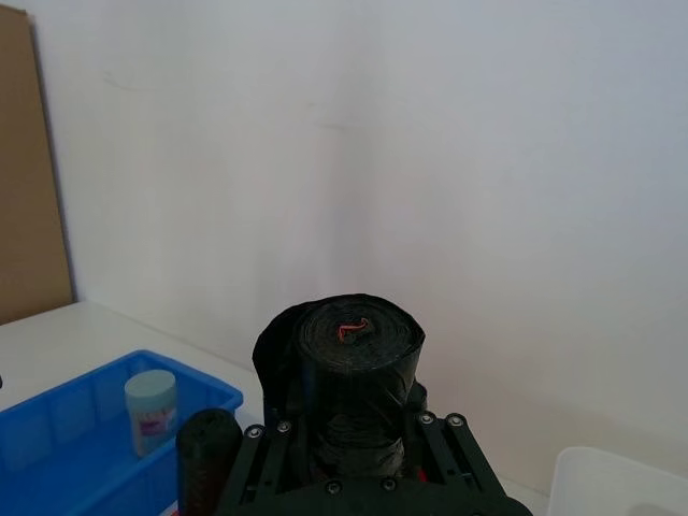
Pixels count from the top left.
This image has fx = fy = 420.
Measured from the camera, the tub near <152, 409> is 0.426 meters away.
The scene depth at the point at <173, 311> is 0.680 meters.
The point at <630, 448> appears at a camera distance of 0.375 meters.
